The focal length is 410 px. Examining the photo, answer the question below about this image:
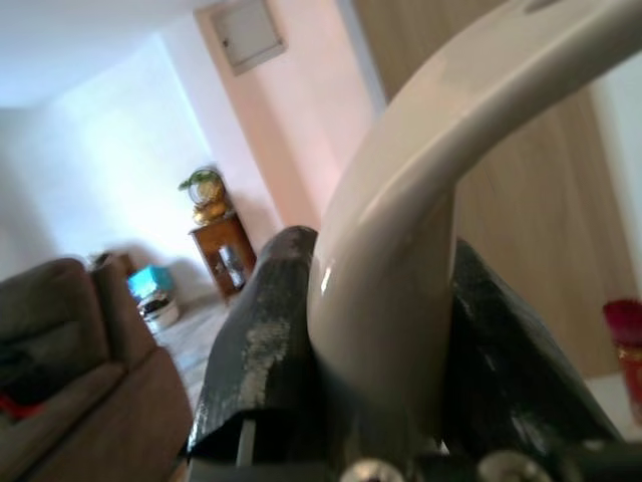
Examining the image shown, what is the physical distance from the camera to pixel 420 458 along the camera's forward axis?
0.08 meters

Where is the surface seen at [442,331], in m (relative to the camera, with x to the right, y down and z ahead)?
(0.022, 0.017, 0.073)

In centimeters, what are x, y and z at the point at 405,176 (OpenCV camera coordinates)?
(1.7, -1.2, 8.4)

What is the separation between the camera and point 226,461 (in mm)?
81

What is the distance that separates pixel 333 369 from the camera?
70mm

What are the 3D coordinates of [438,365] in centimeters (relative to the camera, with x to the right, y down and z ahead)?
(2.1, 2.3, 7.4)

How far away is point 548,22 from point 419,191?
38mm

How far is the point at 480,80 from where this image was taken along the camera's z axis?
0.262 feet

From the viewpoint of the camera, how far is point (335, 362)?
7.0 centimetres

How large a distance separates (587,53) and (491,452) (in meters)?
0.08

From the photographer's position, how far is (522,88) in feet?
0.24

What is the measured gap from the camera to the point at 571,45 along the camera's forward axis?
0.226 feet

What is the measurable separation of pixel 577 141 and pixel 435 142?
1.10 metres

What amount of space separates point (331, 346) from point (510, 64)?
2.41 inches

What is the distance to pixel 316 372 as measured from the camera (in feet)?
0.23

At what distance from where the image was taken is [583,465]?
73 mm
